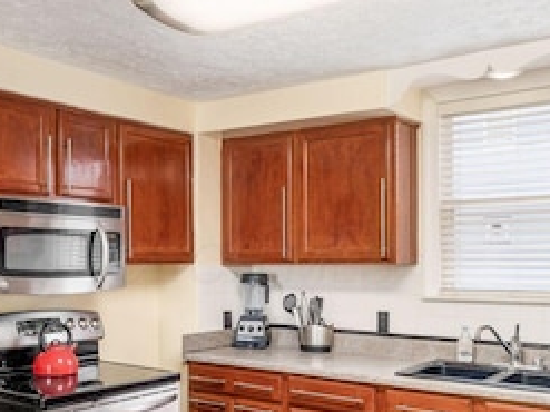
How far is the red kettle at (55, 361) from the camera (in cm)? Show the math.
Edge pixels: (32, 361), (78, 361)
Actual span ≈ 20.7 cm
Span in pixels = 78 - 32 = 46 px
Focal length ≈ 700 px
Depth = focal length · actual span / span in pixels = 700 · 20.7 / 46 = 315.0 cm
